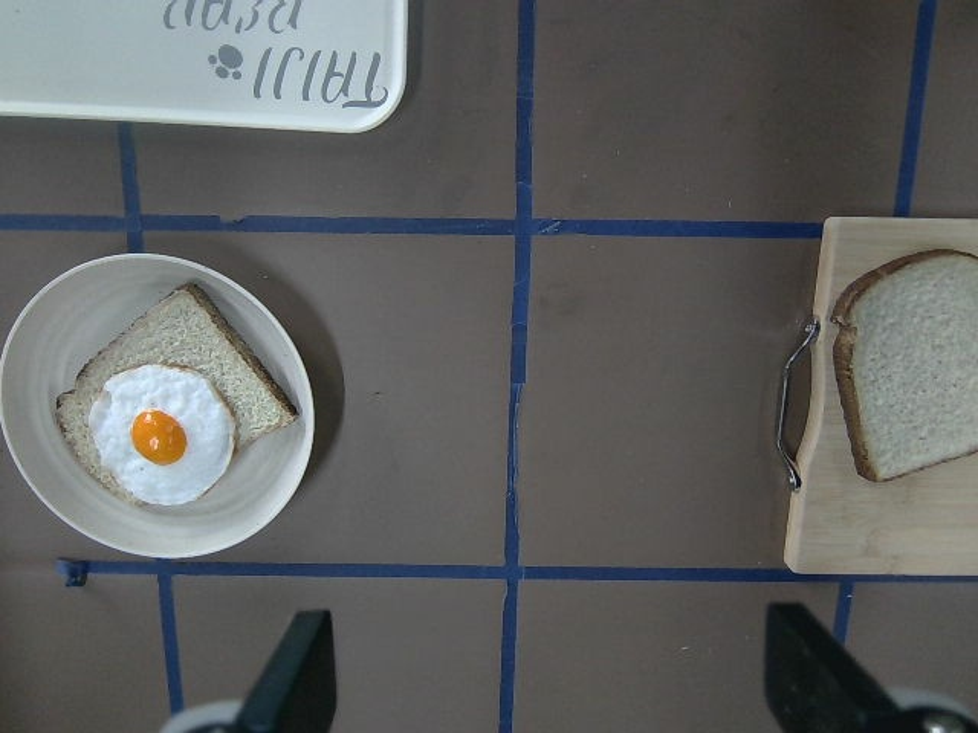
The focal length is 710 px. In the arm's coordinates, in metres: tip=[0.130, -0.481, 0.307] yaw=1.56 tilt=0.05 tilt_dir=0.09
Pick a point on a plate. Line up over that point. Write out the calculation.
Plate: at (86, 306)
Going straight down, the gripper lands at: (508, 378)
Gap right in the image ≈ -0.264 m
Gap up in the image ≈ 0.056 m
Image right, in the arm's axes = (cos(yaw), sin(yaw)) = (cos(1.56), sin(1.56)) = (0.011, 1.000)
Image up, in the arm's axes = (-sin(yaw), cos(yaw)) = (-1.000, 0.011)
Move = gap right * image right + gap up * image up = -0.264 * (0.011, 1.000) + 0.056 * (-1.000, 0.011) = (-0.059, -0.263) m
Target = tip + move = (0.130, -0.481) + (-0.059, -0.263) = (0.071, -0.744) m
Distance to move = sqrt((-0.059)^2 + (-0.263)^2) = 0.270 m
Lined up to begin with (within 0.02 m)? 0.270 >= 0.02, so no
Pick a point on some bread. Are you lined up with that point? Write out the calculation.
Bread: at (905, 355)
Going straight down, the gripper lands at: (508, 378)
Gap right in the image ≈ 0.244 m
Gap up in the image ≈ 0.013 m
Image right, in the arm's axes = (cos(yaw), sin(yaw)) = (cos(1.56), sin(1.56)) = (0.011, 1.000)
Image up, in the arm's axes = (-sin(yaw), cos(yaw)) = (-1.000, 0.011)
Move = gap right * image right + gap up * image up = 0.244 * (0.011, 1.000) + 0.013 * (-1.000, 0.011) = (-0.010, 0.244) m
Target = tip + move = (0.130, -0.481) + (-0.010, 0.244) = (0.120, -0.237) m
Distance to move = sqrt((-0.010)^2 + 0.244^2) = 0.244 m
Lined up (within 0.02 m)? 0.244 >= 0.02, so no
